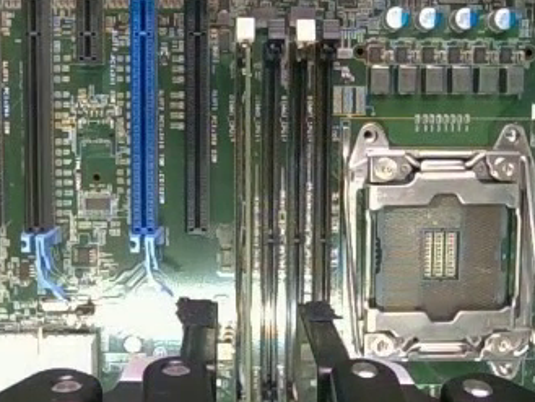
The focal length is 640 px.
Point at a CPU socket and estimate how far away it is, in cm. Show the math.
Pixel: (448, 287)
Edge pixels: (446, 150), (446, 358)
Size in the image = 358 - 150 = 208 px
True size ~ 8.3 cm
Distance from the camera = focal length * true size / size in the image = 640 * 8.3 / 208 = 25.5 cm
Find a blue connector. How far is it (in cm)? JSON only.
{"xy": [147, 235], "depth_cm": 24.4}
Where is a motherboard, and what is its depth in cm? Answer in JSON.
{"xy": [249, 96], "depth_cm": 23.6}
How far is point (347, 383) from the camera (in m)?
0.103
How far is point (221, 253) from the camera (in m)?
0.255
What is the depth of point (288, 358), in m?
0.255
